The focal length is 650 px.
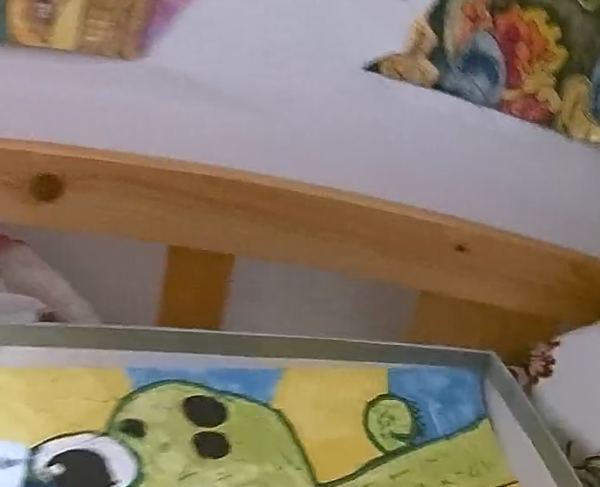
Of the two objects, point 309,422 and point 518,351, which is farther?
point 518,351

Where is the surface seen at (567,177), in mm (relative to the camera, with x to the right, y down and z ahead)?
(232, -64, 527)

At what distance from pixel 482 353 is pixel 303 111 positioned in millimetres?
215

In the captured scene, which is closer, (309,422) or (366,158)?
(309,422)

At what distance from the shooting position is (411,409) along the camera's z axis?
1.209 feet

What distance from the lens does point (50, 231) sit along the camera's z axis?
40.4 cm

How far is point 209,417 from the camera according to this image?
0.33 metres

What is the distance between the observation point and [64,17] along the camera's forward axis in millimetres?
425

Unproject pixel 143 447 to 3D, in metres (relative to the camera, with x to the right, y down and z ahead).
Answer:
(-0.077, 0.100, 0.301)

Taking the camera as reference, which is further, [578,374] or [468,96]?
[468,96]

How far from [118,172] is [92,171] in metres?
0.02

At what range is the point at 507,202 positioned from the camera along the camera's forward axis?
524 mm

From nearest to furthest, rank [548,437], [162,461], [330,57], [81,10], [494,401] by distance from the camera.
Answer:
[162,461], [548,437], [494,401], [81,10], [330,57]

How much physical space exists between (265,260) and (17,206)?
0.17 meters

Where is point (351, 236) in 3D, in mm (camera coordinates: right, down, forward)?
(35, -5, 436)

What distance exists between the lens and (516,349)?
479 millimetres

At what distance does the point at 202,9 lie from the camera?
44.4 cm

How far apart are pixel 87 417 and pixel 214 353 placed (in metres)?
0.08

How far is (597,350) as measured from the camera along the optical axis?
391 mm

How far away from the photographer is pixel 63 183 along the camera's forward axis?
39.2cm

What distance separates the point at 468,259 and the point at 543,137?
147 millimetres

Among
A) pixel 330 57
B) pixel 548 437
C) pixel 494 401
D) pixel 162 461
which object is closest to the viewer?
pixel 162 461

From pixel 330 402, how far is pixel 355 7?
0.29 meters
